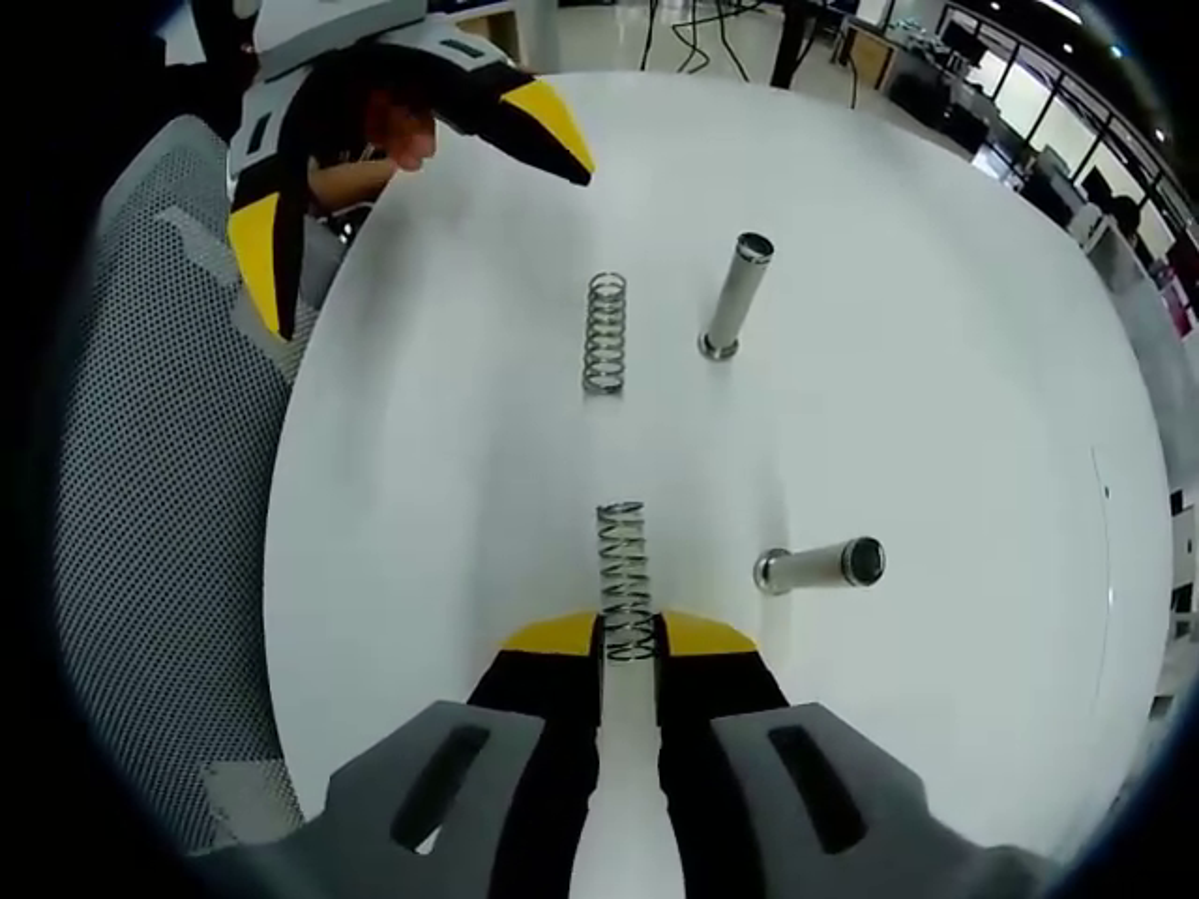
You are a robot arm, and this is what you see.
sensor-to-small steel spring at column 619, row 523 distance - 13 cm.
